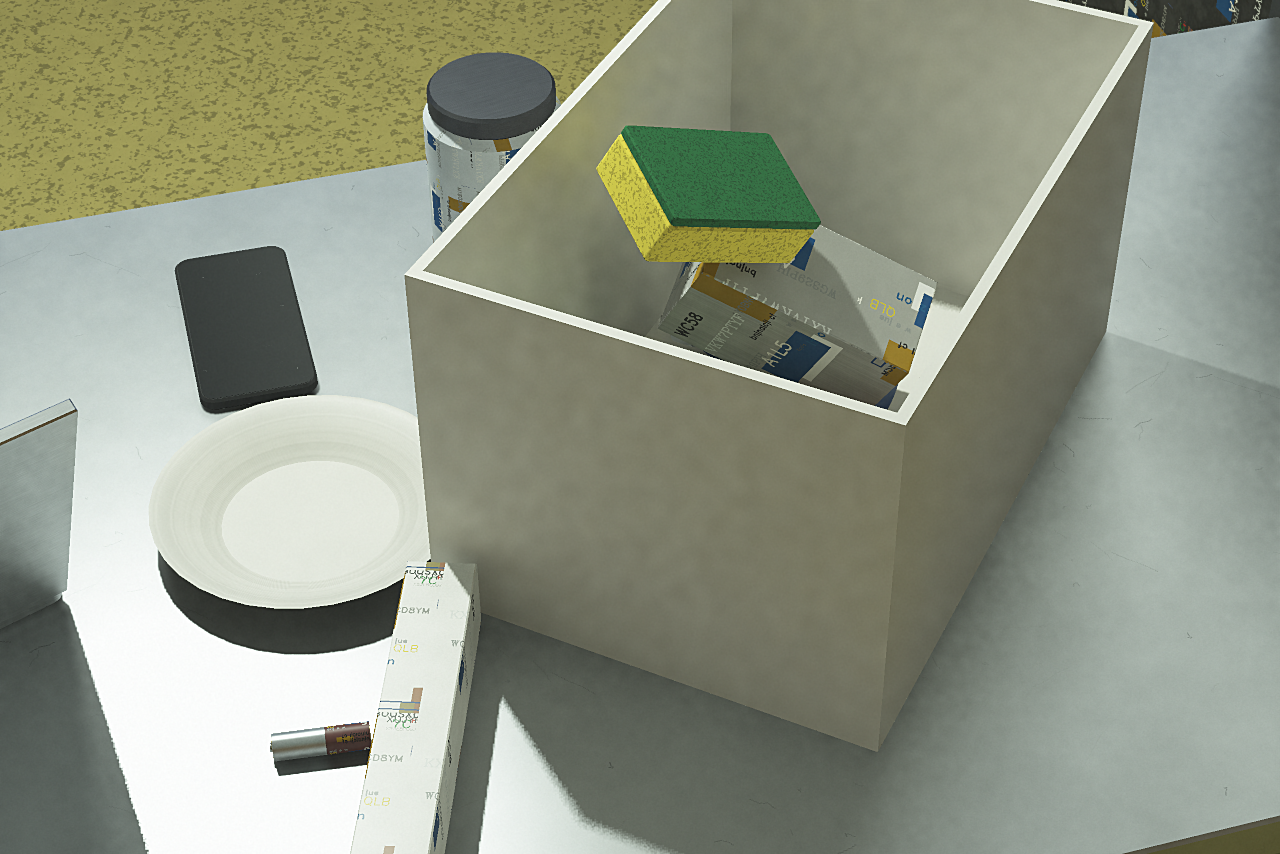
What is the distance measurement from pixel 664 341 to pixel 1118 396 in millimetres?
276

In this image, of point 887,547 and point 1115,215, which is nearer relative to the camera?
point 887,547

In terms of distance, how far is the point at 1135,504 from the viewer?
1342 millimetres

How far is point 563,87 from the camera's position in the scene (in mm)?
2861

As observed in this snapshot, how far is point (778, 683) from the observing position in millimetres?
1207

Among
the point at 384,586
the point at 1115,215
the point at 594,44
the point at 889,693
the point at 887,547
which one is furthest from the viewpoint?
the point at 594,44

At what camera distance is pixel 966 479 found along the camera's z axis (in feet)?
3.974

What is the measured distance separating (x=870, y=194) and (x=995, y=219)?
0.268 feet

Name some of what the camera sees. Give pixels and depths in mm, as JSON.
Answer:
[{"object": "sponge", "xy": [707, 195], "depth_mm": 1212}, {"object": "phone", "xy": [244, 328], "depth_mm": 1458}]

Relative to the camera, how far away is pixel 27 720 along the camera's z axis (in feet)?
4.021

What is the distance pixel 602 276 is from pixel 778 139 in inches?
7.15

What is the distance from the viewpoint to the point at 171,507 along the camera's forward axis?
132.2cm

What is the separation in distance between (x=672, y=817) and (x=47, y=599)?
1.208ft

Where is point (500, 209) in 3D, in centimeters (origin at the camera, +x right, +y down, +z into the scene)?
(-7.1, -11.1, 121.2)

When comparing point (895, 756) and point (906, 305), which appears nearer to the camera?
point (895, 756)

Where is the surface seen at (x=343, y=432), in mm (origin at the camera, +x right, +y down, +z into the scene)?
(-173, 3, 1377)

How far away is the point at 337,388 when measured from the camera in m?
1.426

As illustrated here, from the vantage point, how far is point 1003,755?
1.202 meters
